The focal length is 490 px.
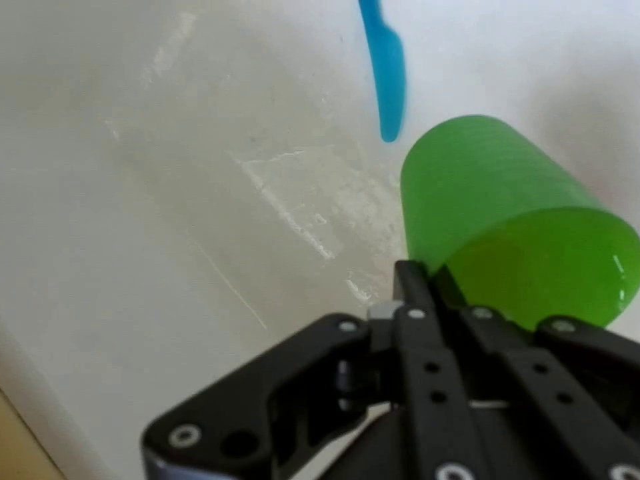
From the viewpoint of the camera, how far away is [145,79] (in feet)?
1.348

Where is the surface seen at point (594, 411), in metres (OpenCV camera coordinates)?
(0.047, 0.030, 0.084)

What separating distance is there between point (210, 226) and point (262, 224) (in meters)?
0.047

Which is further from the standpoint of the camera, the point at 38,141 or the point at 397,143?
the point at 38,141

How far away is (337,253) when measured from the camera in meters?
0.374

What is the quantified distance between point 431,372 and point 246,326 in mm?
321

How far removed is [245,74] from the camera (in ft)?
1.251

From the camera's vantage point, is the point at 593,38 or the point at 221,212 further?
the point at 221,212

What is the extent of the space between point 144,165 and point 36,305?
14.8 cm

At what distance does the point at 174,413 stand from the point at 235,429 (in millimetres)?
13

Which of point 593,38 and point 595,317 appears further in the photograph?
point 593,38

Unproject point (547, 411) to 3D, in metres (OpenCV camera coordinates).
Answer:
(0.040, 0.030, 0.084)

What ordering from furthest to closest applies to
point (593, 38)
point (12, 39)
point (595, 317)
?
point (12, 39) → point (593, 38) → point (595, 317)

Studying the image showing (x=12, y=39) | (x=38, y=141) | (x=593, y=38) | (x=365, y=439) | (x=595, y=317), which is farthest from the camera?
(x=38, y=141)

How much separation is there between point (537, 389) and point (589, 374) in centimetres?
3.0

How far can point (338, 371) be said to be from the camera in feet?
0.377

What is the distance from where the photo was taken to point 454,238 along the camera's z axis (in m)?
0.153

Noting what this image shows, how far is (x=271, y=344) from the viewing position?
40.3 cm

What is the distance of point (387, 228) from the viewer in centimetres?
35.8

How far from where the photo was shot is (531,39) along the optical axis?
12.08 inches

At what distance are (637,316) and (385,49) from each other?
9.52 inches

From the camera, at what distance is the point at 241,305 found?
0.403m

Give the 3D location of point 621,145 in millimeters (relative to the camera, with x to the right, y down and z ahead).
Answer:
(185, -58, 297)
